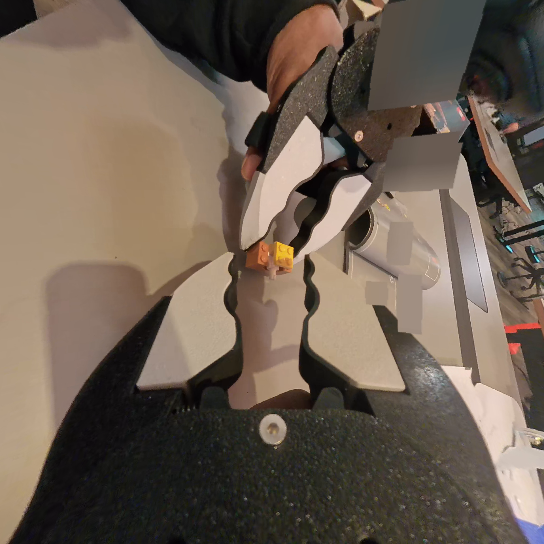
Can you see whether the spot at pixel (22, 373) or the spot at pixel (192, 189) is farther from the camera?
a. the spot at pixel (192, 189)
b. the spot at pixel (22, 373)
a. the spot at pixel (192, 189)
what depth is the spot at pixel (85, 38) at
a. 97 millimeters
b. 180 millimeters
b. 180 millimeters
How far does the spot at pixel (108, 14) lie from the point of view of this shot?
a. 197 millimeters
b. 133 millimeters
a. 197 millimeters
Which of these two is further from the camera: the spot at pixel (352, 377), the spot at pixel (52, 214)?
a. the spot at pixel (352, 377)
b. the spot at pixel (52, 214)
b. the spot at pixel (52, 214)
